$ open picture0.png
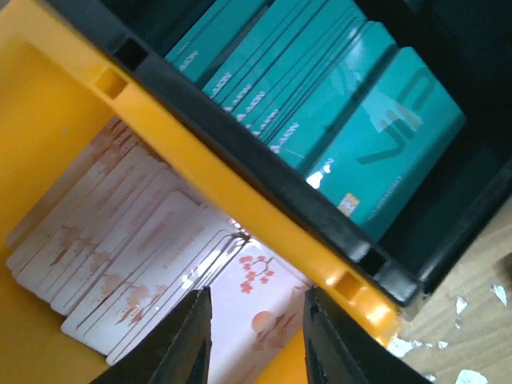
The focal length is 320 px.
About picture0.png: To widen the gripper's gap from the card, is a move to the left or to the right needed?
right
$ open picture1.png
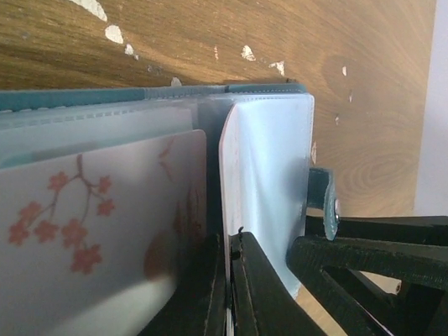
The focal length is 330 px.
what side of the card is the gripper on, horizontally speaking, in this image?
right
